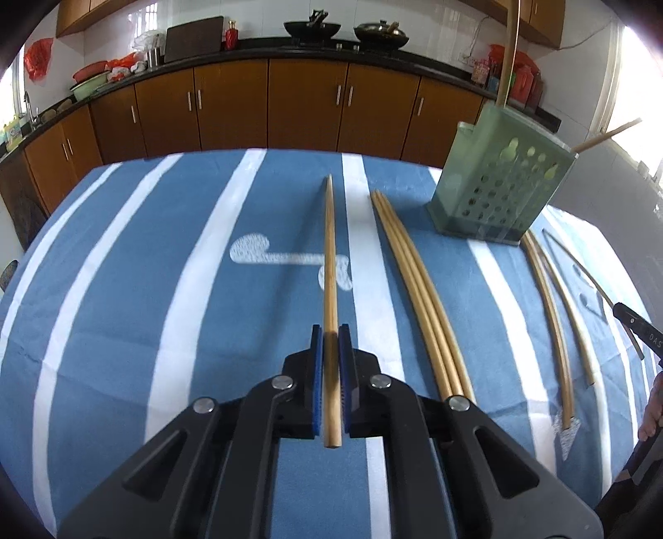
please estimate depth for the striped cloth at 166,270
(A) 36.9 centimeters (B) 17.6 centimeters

B

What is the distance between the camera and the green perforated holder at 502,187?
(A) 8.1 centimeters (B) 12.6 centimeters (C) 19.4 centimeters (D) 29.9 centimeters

C

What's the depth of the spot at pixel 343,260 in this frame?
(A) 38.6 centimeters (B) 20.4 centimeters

B

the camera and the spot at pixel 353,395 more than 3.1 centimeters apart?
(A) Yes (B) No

A

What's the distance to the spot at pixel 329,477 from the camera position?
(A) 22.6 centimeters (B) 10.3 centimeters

B

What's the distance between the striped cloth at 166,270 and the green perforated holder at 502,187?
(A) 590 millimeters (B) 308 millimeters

B

